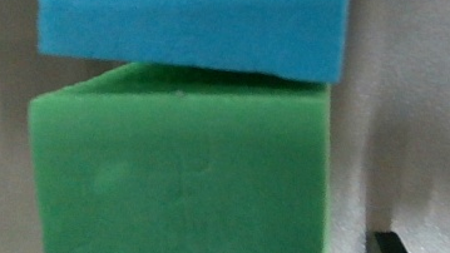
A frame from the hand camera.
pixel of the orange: orange not found
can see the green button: NO
